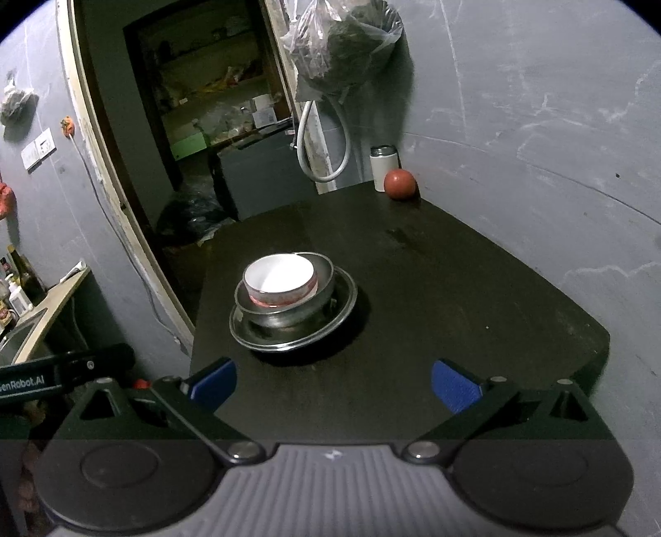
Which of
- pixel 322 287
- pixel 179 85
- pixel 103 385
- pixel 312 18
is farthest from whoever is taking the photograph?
pixel 179 85

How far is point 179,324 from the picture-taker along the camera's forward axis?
1.162 metres

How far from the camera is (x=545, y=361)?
0.839 feet

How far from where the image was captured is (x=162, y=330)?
114.4 cm

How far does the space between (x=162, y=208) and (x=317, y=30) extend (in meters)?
1.855

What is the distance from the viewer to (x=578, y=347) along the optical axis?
253 millimetres

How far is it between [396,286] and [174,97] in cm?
217.8

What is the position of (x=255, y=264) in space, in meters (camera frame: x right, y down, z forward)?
(-0.103, -0.022, 0.387)

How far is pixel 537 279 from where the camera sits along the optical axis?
0.356 metres

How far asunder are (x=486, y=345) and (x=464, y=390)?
234mm

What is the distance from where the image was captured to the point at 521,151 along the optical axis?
1.051ft

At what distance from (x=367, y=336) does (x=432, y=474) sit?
31.2 centimetres

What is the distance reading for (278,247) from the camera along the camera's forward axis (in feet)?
1.966

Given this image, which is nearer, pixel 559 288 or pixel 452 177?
pixel 559 288

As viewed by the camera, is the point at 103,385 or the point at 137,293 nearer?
the point at 103,385

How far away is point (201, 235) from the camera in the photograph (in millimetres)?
1815

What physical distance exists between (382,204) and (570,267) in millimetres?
440

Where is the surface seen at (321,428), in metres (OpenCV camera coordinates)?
(-0.013, 0.139, 0.265)

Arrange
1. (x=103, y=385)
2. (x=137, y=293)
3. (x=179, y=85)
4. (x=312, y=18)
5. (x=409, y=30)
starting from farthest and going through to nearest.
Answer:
(x=179, y=85)
(x=137, y=293)
(x=312, y=18)
(x=409, y=30)
(x=103, y=385)

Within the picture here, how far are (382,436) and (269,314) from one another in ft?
0.579

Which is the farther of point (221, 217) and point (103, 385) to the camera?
point (221, 217)

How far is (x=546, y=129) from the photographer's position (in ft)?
0.859

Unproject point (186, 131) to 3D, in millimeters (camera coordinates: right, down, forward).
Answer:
(-1068, -1073, 1820)
